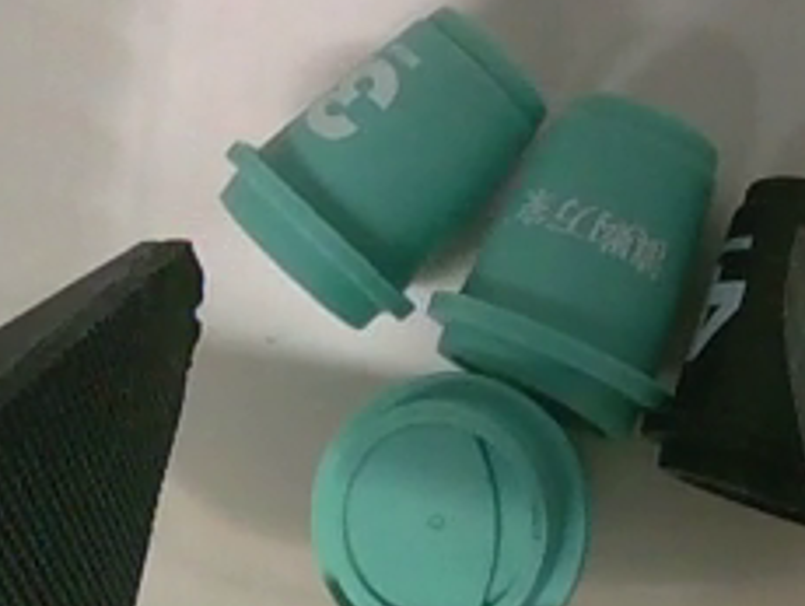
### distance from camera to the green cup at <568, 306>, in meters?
Around 0.183 meters

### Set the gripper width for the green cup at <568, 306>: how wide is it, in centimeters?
Around 2.7 centimeters

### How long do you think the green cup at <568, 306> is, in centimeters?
Around 4.3 centimeters

